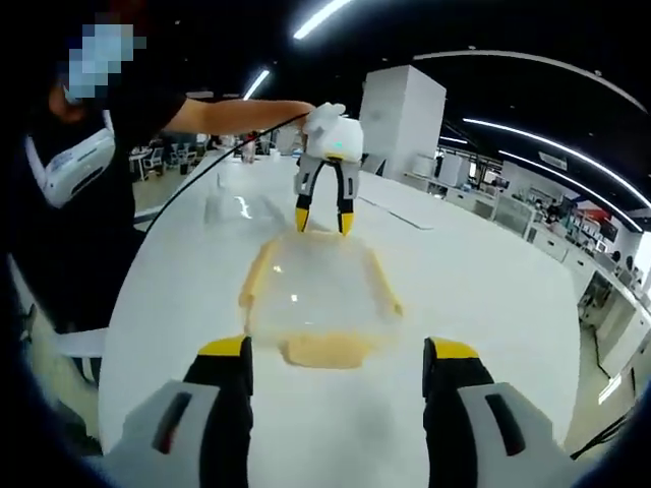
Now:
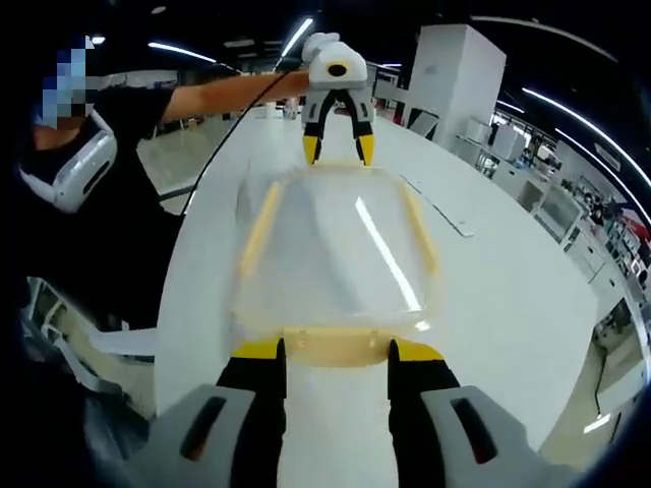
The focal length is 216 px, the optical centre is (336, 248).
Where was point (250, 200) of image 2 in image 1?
[219, 210]
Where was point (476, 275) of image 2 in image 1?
[442, 253]
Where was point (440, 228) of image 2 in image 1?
[399, 225]
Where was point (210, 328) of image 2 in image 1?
[177, 298]
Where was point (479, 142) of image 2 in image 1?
[426, 176]
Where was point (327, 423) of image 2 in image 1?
[328, 385]
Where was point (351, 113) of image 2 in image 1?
moved
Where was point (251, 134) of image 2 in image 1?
[214, 172]
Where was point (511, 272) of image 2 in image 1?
[475, 252]
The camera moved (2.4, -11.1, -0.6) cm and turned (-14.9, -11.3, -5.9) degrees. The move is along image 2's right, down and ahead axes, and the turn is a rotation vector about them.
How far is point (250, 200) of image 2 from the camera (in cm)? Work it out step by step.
Same point in image 1: (219, 210)
Lens distortion: too large to triangulate
Estimated depth ≈ 42.0 cm
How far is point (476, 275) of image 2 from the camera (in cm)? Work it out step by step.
Same point in image 1: (442, 253)
Lens distortion: too large to triangulate
Estimated depth ≈ 34.3 cm
